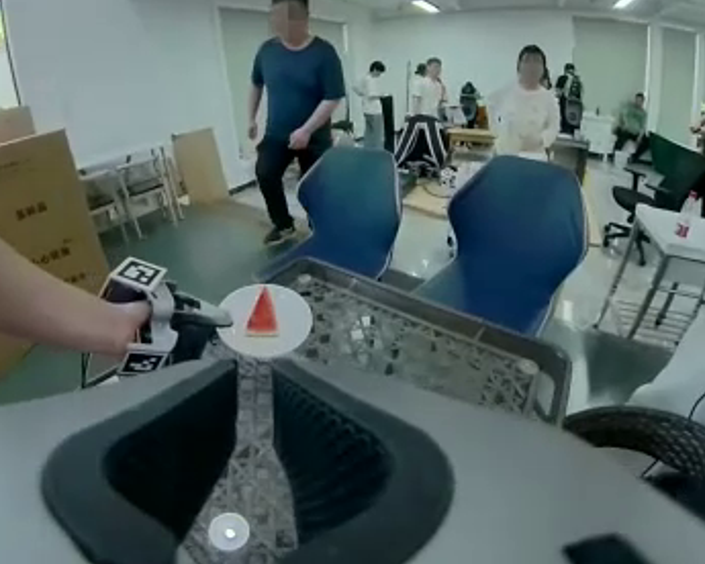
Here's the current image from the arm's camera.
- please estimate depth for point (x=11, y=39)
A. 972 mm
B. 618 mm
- A. 972 mm
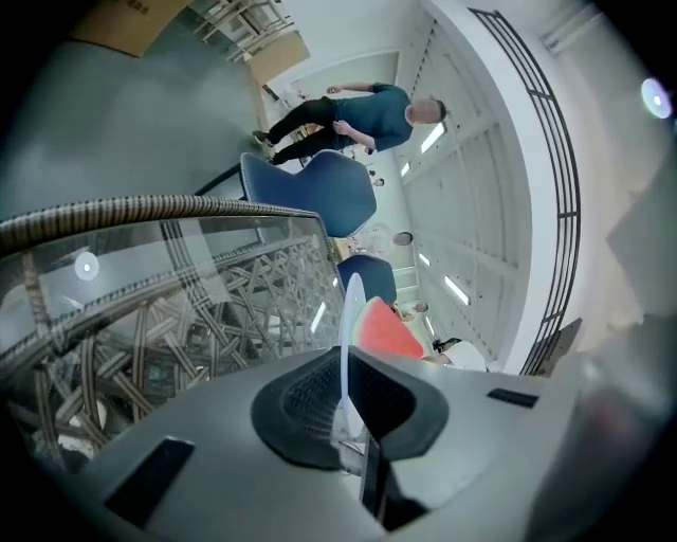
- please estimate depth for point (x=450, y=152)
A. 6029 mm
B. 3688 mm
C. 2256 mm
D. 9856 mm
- C. 2256 mm
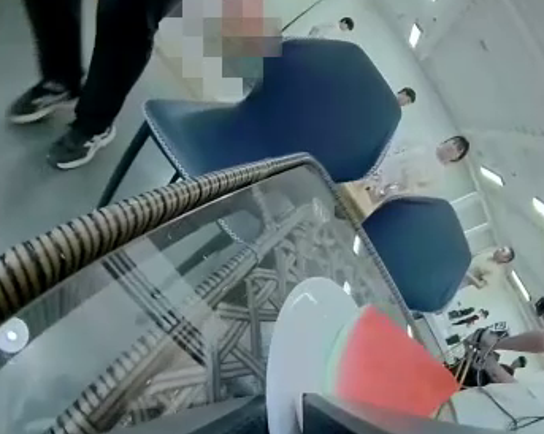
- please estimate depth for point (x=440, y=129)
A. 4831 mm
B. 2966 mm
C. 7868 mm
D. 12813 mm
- A. 4831 mm
